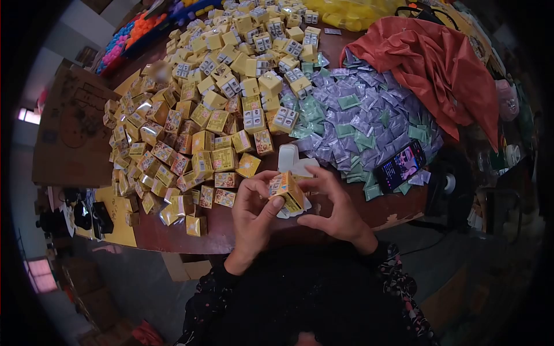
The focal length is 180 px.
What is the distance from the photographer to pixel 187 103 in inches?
14.58

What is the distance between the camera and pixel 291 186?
267 millimetres

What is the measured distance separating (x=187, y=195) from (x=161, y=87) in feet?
1.00

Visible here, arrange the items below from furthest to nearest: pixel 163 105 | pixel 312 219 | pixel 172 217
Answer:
pixel 172 217 > pixel 163 105 > pixel 312 219

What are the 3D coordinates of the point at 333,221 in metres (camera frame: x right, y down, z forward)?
(0.087, 0.076, 0.274)

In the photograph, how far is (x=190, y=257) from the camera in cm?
88.6

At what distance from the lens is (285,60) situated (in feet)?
1.27

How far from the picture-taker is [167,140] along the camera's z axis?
1.181 ft

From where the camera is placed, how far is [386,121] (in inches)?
14.34

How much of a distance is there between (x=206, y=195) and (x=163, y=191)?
12.5cm

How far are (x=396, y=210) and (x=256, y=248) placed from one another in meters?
0.36

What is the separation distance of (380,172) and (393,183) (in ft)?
0.17

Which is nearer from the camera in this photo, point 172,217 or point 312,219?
point 312,219

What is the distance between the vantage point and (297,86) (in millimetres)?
372

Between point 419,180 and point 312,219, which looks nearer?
point 312,219

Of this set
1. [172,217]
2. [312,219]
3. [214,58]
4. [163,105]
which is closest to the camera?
[312,219]

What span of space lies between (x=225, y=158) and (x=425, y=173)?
1.698 ft

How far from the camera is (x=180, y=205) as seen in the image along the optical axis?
0.34m

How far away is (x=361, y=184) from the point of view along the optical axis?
1.302 ft

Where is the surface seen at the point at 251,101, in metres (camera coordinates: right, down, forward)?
(-0.071, -0.180, 0.400)

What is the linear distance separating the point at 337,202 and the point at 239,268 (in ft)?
0.67

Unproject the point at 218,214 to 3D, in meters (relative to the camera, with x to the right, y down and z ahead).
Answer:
(-0.157, 0.098, 0.420)

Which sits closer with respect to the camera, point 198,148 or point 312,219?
point 312,219
